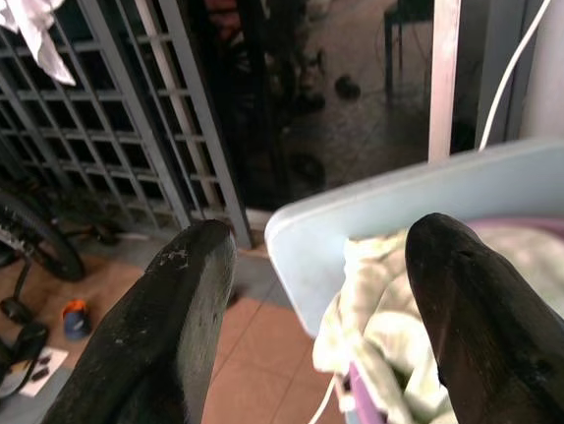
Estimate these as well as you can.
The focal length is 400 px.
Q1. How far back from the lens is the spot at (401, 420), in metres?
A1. 0.268 metres.

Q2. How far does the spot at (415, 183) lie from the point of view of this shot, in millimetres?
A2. 402 millimetres.

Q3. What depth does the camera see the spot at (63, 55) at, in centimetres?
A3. 111.7 centimetres.

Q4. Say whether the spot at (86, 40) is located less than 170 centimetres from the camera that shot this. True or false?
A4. True.

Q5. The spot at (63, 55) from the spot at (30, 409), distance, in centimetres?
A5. 93.4 centimetres.

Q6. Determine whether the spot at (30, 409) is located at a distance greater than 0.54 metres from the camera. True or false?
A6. True.

